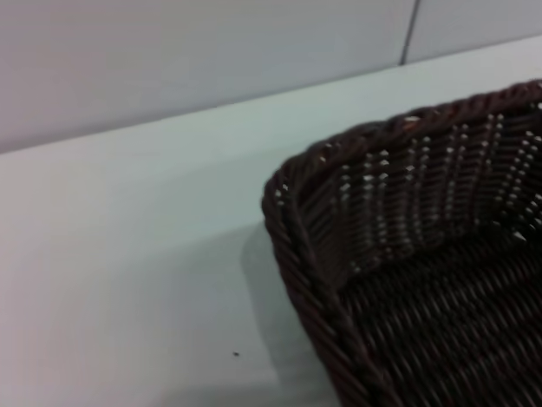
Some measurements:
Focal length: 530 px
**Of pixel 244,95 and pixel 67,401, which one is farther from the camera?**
pixel 244,95

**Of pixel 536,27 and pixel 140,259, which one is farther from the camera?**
pixel 536,27

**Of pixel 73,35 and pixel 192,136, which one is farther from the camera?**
pixel 192,136

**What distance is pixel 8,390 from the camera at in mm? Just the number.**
313

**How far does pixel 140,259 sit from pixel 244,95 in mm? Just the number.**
176

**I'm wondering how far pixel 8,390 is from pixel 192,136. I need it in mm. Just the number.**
232

